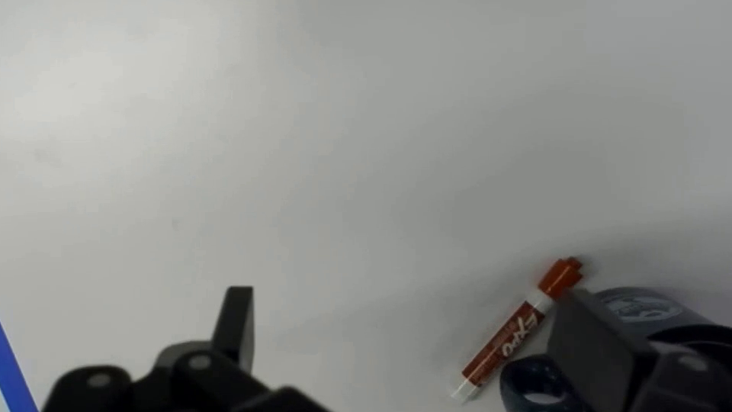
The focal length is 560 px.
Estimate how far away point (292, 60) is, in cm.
36.4
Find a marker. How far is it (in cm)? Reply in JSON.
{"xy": [502, 343], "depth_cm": 37.1}
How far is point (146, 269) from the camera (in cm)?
40.8
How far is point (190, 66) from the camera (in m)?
0.374
